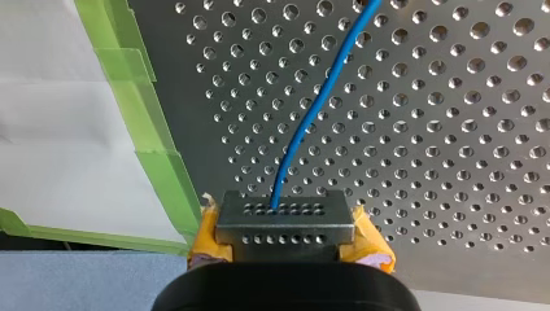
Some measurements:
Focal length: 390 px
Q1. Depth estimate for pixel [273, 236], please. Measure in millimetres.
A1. Around 116 mm.

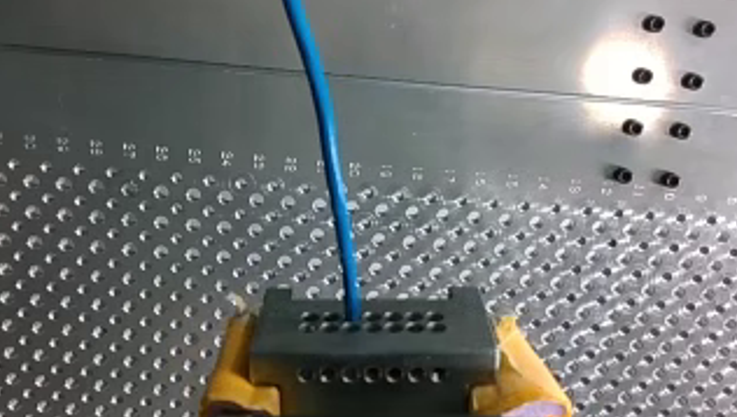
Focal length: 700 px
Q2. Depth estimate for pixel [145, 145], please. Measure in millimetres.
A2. Around 435 mm.

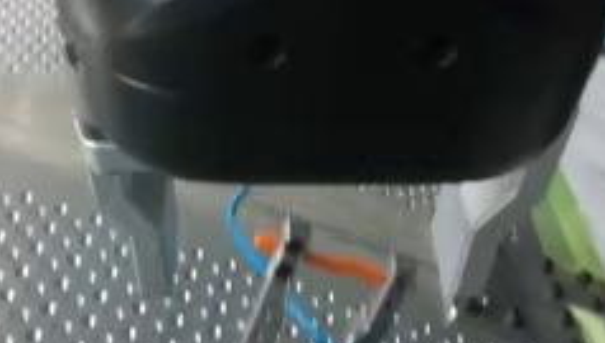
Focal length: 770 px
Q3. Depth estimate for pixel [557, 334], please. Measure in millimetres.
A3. Around 490 mm.

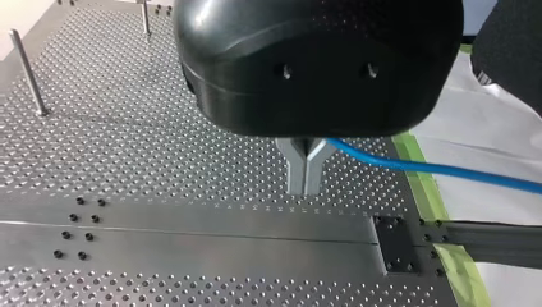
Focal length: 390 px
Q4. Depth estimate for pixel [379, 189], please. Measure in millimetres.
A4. Around 673 mm.

